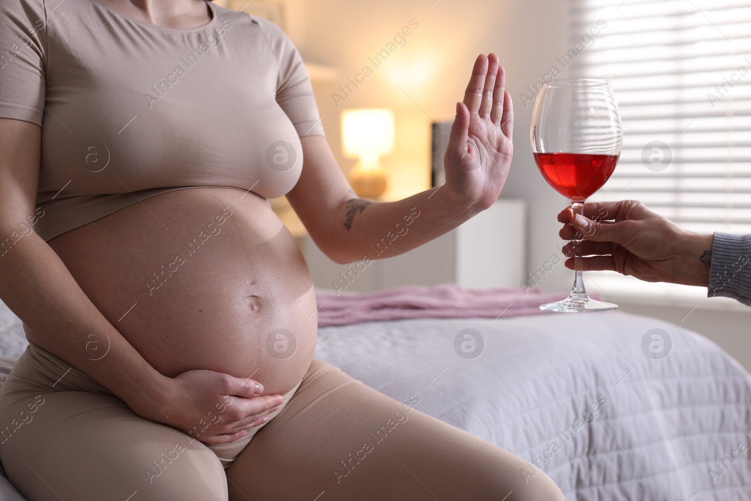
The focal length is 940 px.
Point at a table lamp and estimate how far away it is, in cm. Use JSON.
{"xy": [367, 147], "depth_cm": 324.0}
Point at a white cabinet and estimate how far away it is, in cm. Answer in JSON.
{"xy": [441, 257], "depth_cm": 296.4}
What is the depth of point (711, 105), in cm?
272.6
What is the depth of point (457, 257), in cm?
290.7
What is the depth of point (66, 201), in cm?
119.5
